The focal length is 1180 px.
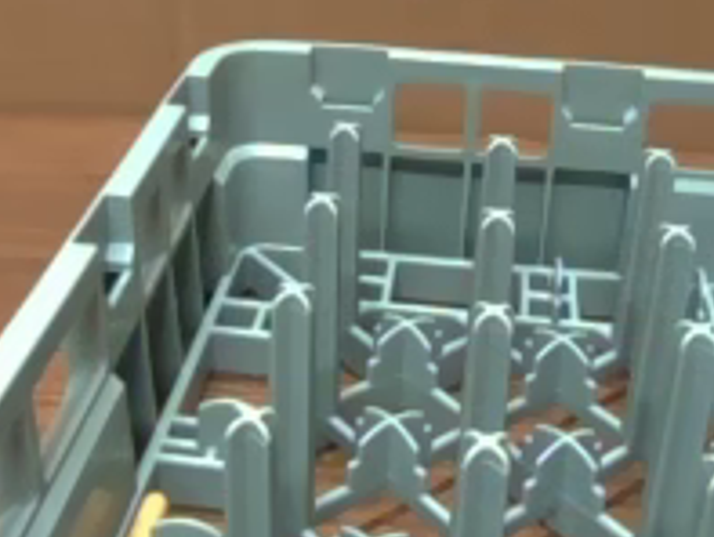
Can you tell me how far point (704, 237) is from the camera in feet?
1.470

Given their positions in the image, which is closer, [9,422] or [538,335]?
[9,422]

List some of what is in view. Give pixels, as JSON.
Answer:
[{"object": "grey dish rack", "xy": [665, 444]}]

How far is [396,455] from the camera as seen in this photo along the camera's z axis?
14.39 inches

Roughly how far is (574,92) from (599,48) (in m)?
0.174

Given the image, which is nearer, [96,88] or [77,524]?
[77,524]

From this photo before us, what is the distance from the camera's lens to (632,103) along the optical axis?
0.432 m

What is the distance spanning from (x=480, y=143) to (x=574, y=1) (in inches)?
6.59

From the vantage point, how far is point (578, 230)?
1.503 ft

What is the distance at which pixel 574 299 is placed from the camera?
0.454 m

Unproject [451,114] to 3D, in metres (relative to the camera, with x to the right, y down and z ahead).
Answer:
(0.037, -0.060, 0.455)

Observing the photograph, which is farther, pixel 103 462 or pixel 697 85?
pixel 697 85

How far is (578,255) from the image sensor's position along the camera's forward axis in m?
0.462

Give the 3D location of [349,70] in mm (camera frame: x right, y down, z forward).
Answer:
(-3, -75, 444)

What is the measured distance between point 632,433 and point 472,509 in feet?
0.445

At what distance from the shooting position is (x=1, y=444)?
0.262 metres

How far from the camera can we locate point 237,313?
0.440 metres

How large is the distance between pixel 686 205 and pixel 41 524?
270mm
